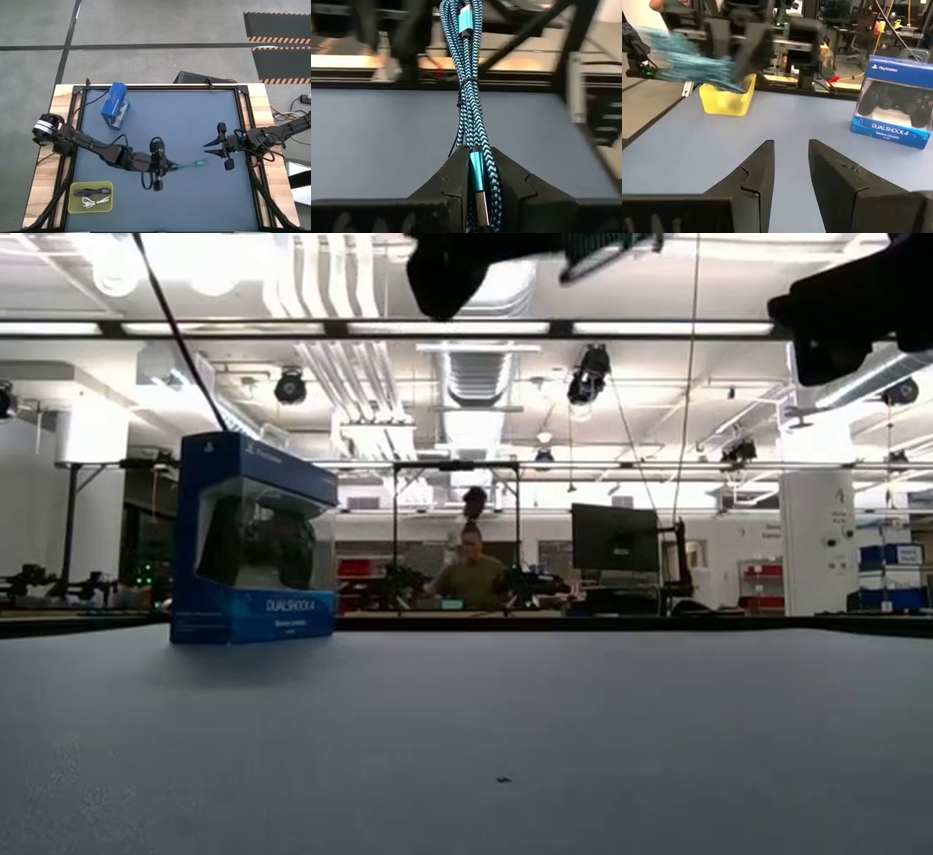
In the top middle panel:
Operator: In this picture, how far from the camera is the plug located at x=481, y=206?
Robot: About 8.3 centimeters.
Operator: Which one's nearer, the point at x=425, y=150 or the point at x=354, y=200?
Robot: The point at x=354, y=200.
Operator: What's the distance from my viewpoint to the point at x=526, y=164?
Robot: About 35.9 centimeters.
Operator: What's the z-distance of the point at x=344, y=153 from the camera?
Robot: About 35.4 centimeters.
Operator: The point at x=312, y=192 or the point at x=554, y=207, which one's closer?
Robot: The point at x=554, y=207.
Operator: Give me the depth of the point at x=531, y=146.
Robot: About 39.2 centimeters.
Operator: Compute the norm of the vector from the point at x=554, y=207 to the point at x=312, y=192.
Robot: About 36.7 centimeters.
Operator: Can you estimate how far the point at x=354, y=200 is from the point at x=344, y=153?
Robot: About 37.8 centimeters.
